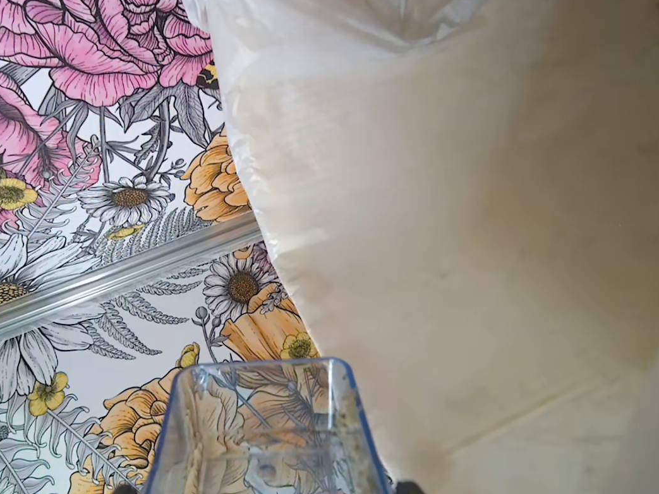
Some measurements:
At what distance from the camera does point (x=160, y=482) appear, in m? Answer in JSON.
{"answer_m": 0.094}

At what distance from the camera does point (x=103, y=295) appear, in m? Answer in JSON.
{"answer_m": 0.665}

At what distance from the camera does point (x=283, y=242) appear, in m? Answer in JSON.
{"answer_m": 0.265}

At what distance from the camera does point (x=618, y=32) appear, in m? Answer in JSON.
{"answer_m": 0.245}

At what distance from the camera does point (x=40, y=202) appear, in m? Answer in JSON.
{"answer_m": 0.488}

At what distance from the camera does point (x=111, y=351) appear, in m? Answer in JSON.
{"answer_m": 0.631}

